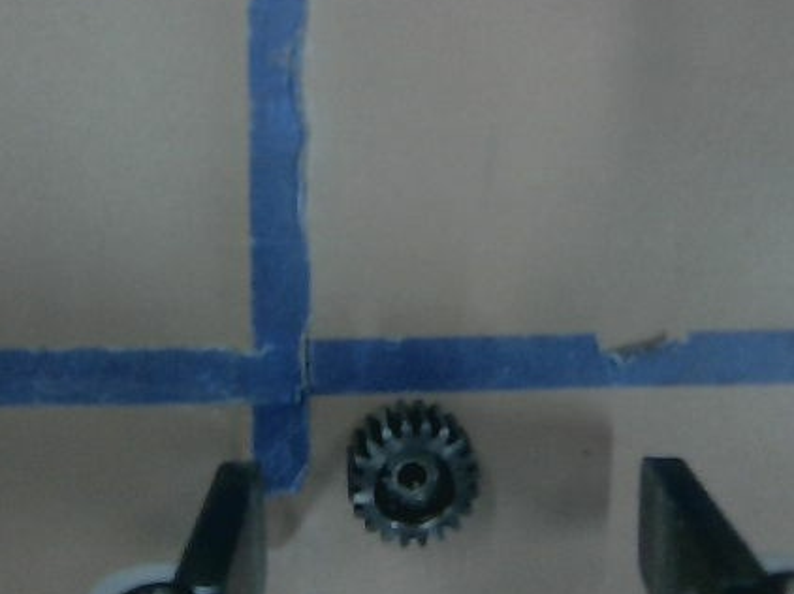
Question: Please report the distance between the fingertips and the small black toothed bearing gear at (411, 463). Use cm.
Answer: Roughly 1.0 centimetres.

